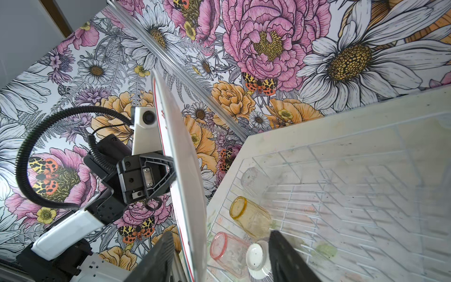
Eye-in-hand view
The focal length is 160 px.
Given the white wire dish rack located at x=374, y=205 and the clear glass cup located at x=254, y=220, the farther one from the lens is the clear glass cup.
